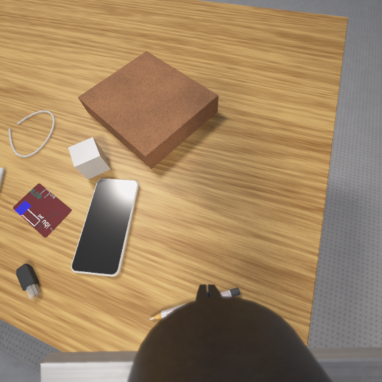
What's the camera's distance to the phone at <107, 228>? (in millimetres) About 313mm
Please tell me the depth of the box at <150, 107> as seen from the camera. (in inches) About 14.4in
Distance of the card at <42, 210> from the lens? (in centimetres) About 34.0cm
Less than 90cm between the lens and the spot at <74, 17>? Yes
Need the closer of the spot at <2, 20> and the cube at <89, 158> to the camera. The cube at <89, 158>
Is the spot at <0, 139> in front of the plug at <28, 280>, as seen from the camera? No
